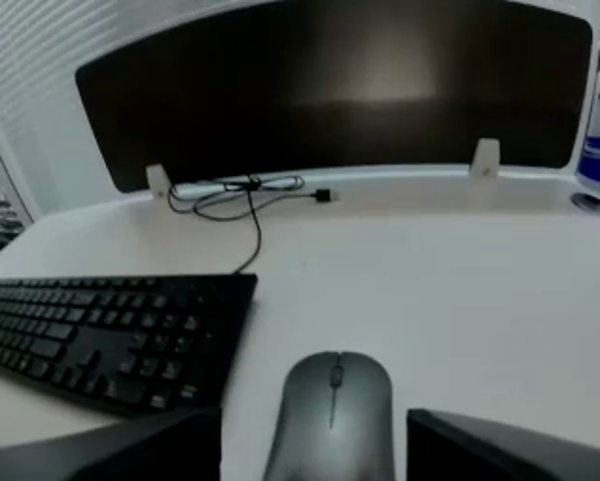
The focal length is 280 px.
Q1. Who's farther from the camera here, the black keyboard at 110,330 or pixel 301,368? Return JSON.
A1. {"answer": "black keyboard at 110,330"}

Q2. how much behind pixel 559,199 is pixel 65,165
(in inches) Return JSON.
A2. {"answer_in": 8.2}

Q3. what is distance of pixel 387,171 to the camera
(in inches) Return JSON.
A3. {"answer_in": 17.0}

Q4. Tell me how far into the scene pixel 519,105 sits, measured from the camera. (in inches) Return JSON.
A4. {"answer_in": 13.1}

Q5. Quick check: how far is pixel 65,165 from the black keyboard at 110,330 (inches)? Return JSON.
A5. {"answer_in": 21.5}

